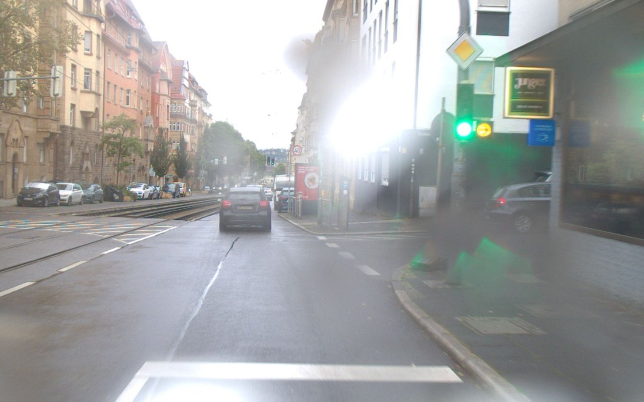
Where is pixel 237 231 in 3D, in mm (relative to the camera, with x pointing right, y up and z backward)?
(-2735, -944, -22899)

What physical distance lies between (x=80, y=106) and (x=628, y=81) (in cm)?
6086

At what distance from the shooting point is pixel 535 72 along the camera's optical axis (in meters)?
11.5

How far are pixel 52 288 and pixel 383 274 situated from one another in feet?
18.5

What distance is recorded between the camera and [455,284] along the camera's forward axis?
11.3 meters

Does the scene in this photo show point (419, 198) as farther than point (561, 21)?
Yes

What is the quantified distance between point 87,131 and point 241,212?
47972mm

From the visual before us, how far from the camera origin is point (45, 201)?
41.5 m

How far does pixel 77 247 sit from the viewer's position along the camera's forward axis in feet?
54.5

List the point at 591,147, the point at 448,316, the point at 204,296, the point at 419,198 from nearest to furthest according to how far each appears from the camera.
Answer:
the point at 448,316 < the point at 204,296 < the point at 591,147 < the point at 419,198

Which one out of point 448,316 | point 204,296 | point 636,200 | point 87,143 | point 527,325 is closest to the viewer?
point 527,325

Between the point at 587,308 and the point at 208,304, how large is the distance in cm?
485

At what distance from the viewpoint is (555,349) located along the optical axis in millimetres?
6722

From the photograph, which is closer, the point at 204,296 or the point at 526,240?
the point at 204,296

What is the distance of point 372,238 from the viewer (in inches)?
794

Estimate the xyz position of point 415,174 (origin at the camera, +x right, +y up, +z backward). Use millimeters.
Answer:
(3502, 956, -26922)

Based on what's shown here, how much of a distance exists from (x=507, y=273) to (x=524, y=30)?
16.7 m

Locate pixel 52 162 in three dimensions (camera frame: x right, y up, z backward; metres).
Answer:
(-21.66, 2.99, -56.59)

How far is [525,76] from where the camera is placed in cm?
1157

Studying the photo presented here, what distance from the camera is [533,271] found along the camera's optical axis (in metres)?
12.8

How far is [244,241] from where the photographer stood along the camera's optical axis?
19.3m

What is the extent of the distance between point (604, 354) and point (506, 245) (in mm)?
11682

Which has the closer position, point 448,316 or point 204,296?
point 448,316
